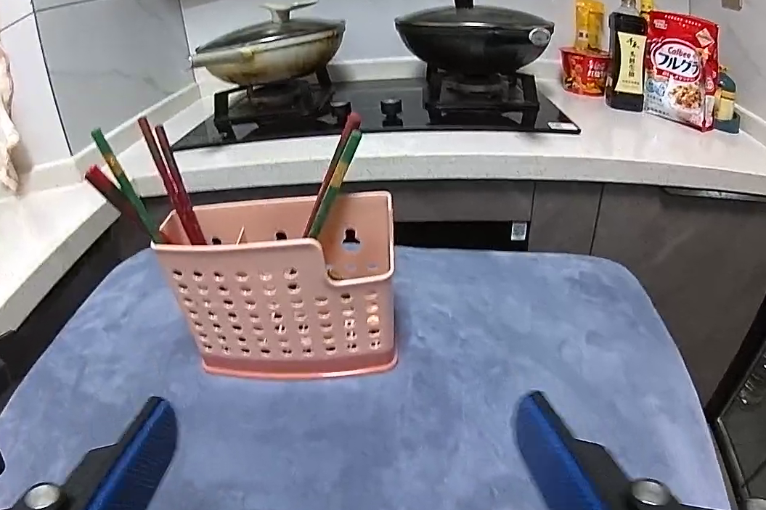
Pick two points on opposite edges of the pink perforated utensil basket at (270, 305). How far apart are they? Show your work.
Actual size ≈ 15.7 cm
Opposite edges: (271, 200), (283, 378)
Apparent size = sqrt((283 - 271)^2 + (378 - 200)^2) = 178 px
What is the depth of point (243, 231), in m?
0.377
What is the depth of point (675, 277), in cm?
70.1
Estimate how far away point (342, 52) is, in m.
1.094
